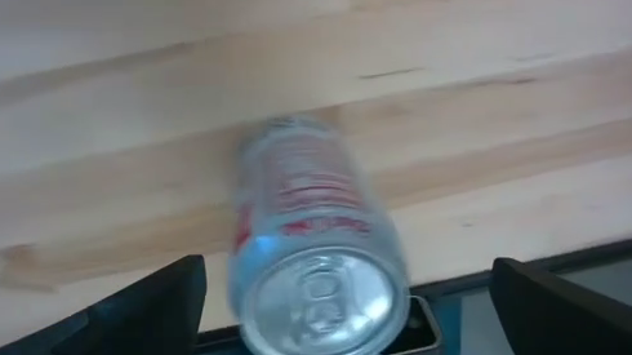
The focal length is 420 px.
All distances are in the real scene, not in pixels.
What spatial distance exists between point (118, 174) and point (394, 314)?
173 mm

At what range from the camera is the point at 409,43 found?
0.743ft

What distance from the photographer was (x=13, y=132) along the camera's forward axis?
0.712 ft

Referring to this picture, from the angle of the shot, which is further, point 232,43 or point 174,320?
point 232,43

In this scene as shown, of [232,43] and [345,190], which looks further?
[232,43]

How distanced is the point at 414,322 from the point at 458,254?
2.66 inches

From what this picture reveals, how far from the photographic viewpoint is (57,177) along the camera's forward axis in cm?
23.0

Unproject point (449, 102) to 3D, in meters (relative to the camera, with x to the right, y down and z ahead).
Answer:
(0.076, -0.043, 0.242)

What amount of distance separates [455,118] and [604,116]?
0.318 ft

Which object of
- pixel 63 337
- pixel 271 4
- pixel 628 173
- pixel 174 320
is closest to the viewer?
pixel 63 337

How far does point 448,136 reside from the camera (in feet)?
0.823

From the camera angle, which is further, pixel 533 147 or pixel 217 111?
pixel 533 147

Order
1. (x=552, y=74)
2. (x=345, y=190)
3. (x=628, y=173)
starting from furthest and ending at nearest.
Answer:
(x=628, y=173) → (x=552, y=74) → (x=345, y=190)

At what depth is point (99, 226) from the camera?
24.6 cm

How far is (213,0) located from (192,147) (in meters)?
0.077

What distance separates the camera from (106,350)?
61 mm

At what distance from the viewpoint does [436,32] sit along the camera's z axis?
226mm

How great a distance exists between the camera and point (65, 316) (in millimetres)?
272

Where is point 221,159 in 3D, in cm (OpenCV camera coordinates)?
(-5.4, -1.0, 23.9)

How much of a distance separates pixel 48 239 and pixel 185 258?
0.642 ft

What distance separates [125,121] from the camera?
0.223m

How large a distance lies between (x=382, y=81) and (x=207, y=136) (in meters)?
0.101

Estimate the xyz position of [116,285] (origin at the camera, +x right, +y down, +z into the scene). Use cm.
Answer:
(-13.0, 7.1, 26.6)
